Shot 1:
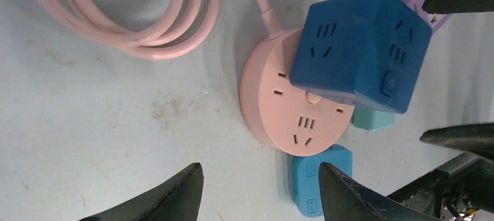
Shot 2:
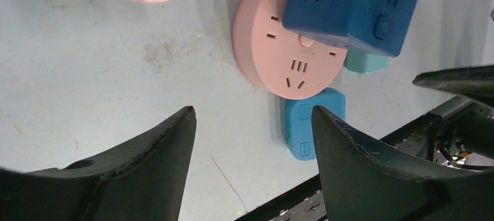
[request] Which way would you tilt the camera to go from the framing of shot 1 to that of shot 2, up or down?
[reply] down
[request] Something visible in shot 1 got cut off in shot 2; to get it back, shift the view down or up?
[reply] up
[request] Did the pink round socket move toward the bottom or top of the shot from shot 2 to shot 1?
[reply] bottom
